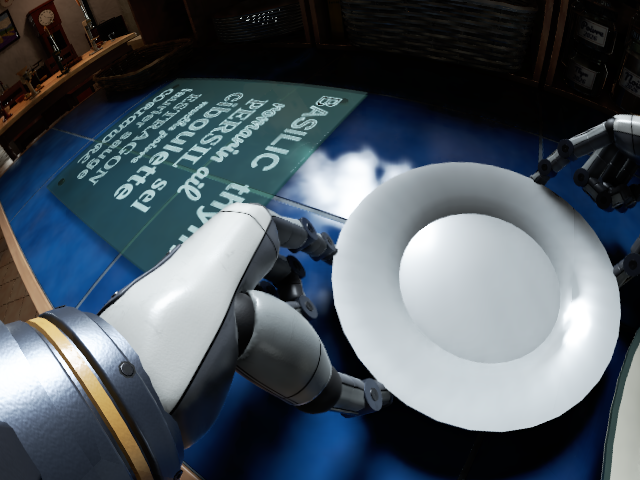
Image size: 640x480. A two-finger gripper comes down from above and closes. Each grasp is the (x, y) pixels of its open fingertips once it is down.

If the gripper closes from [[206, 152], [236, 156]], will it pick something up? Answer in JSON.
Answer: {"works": false, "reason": "blocked"}

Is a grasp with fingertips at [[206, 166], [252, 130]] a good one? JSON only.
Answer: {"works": false, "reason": "blocked"}

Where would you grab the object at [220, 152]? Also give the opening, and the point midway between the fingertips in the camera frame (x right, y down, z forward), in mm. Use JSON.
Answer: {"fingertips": [[220, 147], [244, 152]], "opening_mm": 40, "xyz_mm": [-101, -104, 353]}

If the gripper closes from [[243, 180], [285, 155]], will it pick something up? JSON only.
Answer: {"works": false, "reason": "blocked"}

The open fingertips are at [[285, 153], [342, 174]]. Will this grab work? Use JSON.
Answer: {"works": false, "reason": "misses"}

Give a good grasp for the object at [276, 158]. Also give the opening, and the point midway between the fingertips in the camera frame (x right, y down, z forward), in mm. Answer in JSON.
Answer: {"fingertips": [[249, 162], [285, 169]], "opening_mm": 46, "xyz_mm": [-54, -76, 324]}

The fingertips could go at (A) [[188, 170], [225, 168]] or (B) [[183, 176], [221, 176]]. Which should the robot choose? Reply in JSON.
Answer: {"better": "B", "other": "slips"}

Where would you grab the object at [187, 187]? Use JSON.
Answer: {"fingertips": [[165, 192], [226, 181]]}

